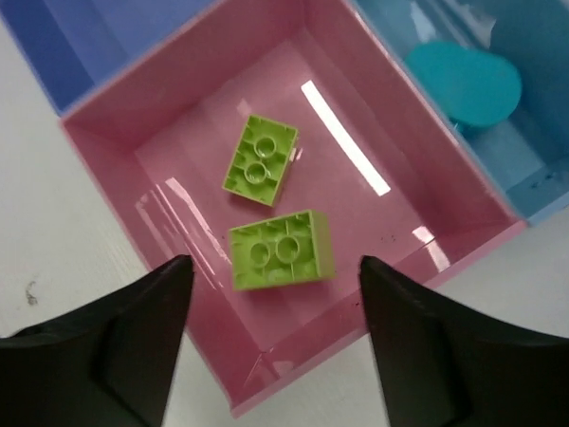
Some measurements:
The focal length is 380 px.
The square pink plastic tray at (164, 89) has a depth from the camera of 206 millimetres.
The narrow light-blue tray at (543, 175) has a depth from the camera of 203 millimetres.
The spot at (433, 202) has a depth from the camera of 222 millimetres.
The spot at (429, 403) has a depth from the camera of 83 millimetres.
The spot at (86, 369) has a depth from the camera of 71 millimetres.
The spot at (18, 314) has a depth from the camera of 255 millimetres.
